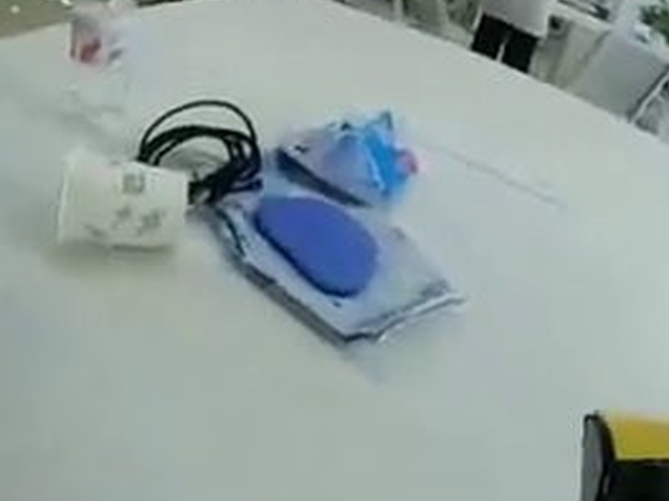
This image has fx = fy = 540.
If the blue tissue pack at (333, 261) and the paper cup at (120, 203) swapped places, on which side of the blue tissue pack at (333, 261) would the paper cup at (120, 203) then be in the image, left or right? Format: JSON
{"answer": "right"}
Suppose a tracker confused the two and placed the paper cup at (120, 203) at the blue tissue pack at (333, 261)'s location. In the image, is its error toward the right or left? Format: JSON
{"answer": "right"}
